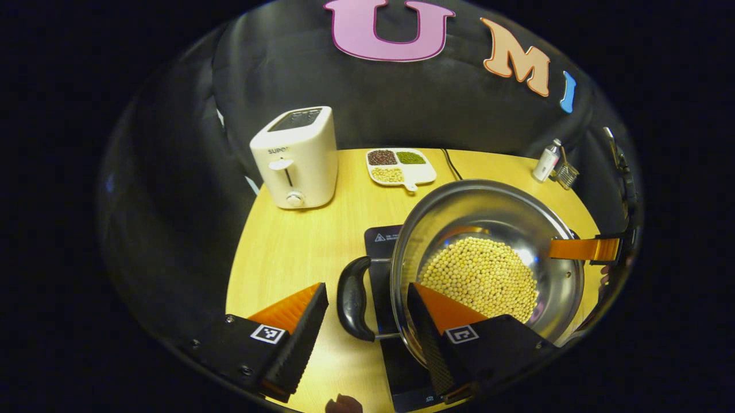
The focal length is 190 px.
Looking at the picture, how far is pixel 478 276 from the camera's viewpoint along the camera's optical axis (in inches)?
6.85

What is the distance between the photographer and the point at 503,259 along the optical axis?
184mm

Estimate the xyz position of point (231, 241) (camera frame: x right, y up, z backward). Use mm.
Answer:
(-432, -114, -453)

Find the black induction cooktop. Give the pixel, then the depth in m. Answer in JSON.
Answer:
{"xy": [380, 236], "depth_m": 0.232}

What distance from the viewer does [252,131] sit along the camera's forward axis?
0.380 metres

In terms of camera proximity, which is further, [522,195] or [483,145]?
[483,145]

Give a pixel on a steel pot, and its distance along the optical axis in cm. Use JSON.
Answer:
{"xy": [488, 212], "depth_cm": 19.9}

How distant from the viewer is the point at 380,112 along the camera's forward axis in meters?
0.392

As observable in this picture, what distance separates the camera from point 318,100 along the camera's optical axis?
1.137 ft

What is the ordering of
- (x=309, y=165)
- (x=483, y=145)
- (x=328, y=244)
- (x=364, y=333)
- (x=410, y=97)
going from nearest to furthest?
(x=364, y=333) → (x=309, y=165) → (x=328, y=244) → (x=410, y=97) → (x=483, y=145)

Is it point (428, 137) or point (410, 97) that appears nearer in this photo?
point (410, 97)

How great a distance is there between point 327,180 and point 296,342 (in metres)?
0.264

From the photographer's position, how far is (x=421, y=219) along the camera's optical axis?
16.0 centimetres

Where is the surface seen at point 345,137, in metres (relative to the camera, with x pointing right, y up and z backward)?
(-0.060, 0.218, -0.448)

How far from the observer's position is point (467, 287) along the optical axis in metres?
0.168

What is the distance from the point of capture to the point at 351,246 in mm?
268

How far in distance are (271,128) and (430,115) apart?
0.380 m

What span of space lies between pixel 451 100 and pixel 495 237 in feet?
1.293

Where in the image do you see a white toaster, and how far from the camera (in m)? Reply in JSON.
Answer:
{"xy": [296, 158], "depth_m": 0.228}

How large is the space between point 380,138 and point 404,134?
0.068 metres
